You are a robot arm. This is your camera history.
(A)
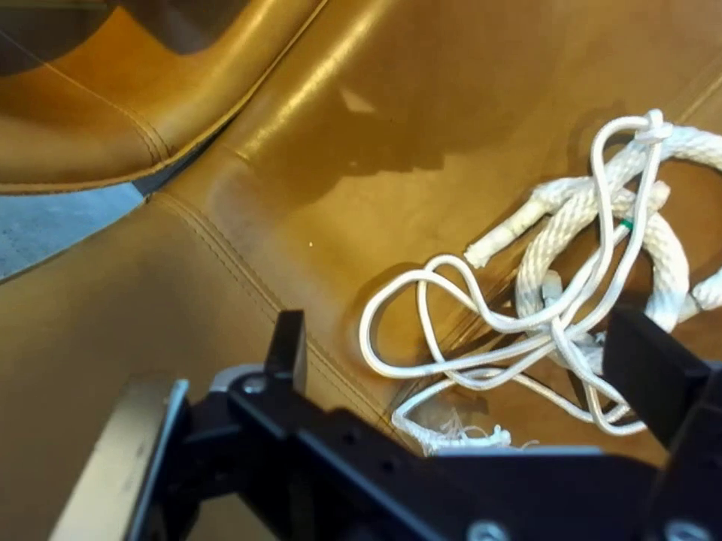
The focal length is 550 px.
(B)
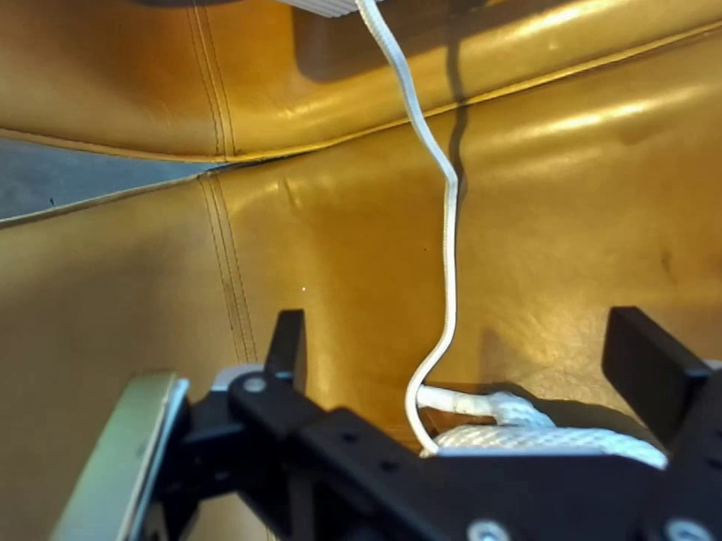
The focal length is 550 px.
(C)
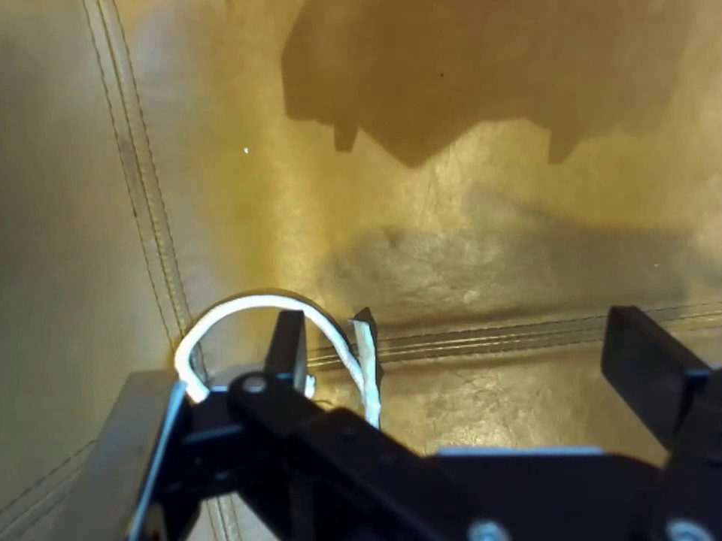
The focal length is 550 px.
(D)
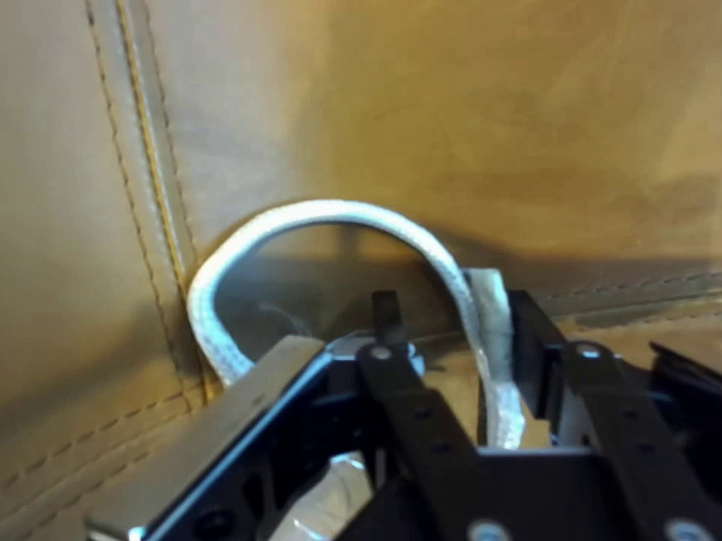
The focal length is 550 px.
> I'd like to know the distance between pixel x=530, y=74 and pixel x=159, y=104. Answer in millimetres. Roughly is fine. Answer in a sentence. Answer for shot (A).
The direct distance between pixel x=530, y=74 and pixel x=159, y=104 works out to 239 millimeters.
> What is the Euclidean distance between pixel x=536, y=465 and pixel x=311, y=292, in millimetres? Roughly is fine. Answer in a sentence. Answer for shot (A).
Between pixel x=536, y=465 and pixel x=311, y=292, the distance is 286 millimeters.
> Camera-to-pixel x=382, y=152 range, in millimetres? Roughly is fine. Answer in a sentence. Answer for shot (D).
From where the picture was taken, pixel x=382, y=152 is about 160 millimeters away.
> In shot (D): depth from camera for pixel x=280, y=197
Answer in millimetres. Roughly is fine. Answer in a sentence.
Measured from the camera, pixel x=280, y=197 is 164 millimeters away.
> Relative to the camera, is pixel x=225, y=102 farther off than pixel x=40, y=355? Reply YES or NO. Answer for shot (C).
YES
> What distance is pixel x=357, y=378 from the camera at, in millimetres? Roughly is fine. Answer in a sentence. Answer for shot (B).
Along the camera's viewing axis, pixel x=357, y=378 is 403 millimeters out.
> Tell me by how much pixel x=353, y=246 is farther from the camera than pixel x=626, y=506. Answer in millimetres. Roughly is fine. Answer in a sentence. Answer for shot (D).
How much farther pixel x=353, y=246 is than pixel x=626, y=506 from the camera: 93 millimeters.
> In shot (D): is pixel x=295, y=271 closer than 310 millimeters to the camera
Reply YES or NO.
YES
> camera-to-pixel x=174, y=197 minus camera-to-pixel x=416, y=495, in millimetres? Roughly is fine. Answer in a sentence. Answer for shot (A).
The difference in camera distance, pixel x=174, y=197 minus pixel x=416, y=495, is 271 millimeters.
